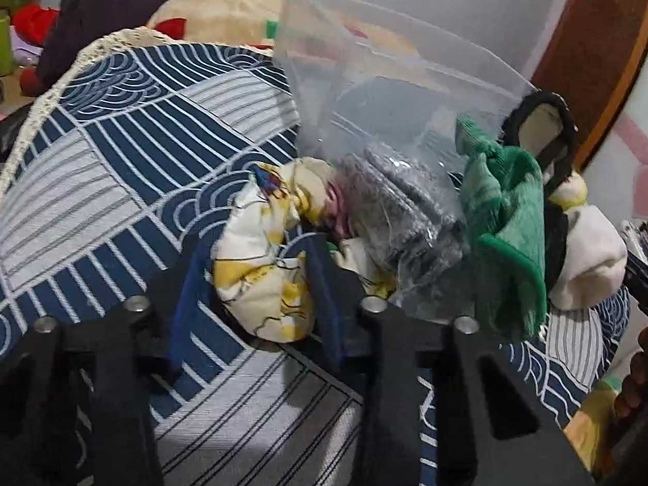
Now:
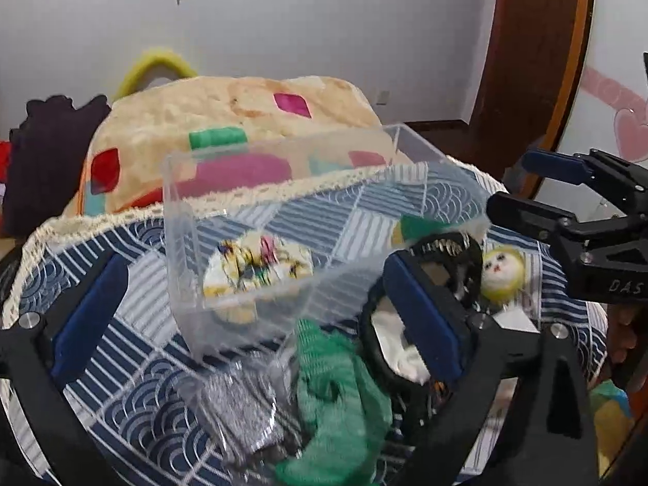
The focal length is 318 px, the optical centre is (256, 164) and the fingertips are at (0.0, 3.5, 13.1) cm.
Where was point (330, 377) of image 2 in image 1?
[518, 154]
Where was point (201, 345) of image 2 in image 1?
[314, 145]
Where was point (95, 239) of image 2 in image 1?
[180, 46]
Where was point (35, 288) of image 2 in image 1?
[95, 74]
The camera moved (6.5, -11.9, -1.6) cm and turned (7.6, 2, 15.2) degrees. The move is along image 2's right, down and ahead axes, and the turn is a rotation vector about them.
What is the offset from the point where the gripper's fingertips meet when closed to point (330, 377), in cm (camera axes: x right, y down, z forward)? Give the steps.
Match in image 1: (518, 154)
Lens distortion: too large to triangulate
Estimated depth ≈ 12.4 cm
Right of the camera ≈ 3.5 cm
Down from the camera ≈ 10.2 cm
From the fingertips = (right, down, depth) - fingertips = (3.5, 10.2, 12.4) - (0.0, 3.5, 13.1) = (3.5, 6.7, -0.7) cm
Between the fingers? no
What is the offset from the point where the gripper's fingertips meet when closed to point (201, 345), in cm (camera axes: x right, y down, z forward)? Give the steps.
Match in image 1: (314, 145)
Lens distortion: too large to triangulate
Estimated depth ≈ 17.8 cm
Right of the camera ≈ -3.6 cm
Down from the camera ≈ 11.6 cm
From the fingertips = (right, down, depth) - fingertips = (-3.6, 11.6, 17.8) - (0.0, 3.5, 13.1) = (-3.6, 8.1, 4.7) cm
Between the fingers? no
